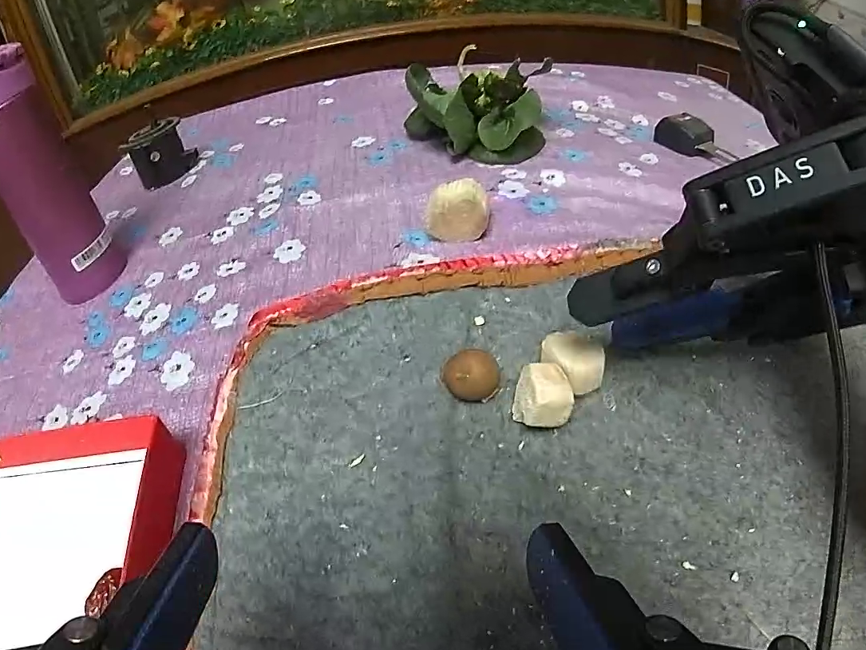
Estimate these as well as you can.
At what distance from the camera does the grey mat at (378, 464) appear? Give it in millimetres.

192 mm.

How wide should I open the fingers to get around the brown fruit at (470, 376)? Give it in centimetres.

2.3 cm.

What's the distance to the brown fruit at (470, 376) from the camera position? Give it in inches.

7.7 in.

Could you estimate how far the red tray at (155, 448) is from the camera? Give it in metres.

0.191 m.

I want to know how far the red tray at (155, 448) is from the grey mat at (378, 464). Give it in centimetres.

9.3 cm.

